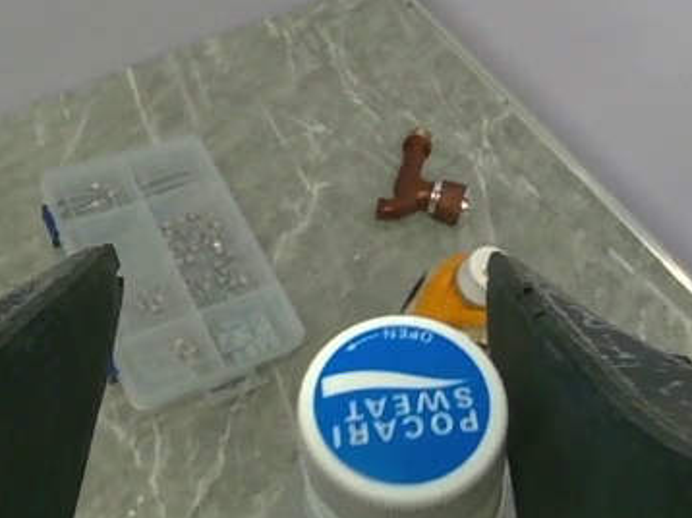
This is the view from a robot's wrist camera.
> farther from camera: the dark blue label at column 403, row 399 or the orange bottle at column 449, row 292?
The orange bottle.
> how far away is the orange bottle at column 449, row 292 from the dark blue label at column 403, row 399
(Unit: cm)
About 38.4 centimeters.
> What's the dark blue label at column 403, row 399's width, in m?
About 0.023 meters.
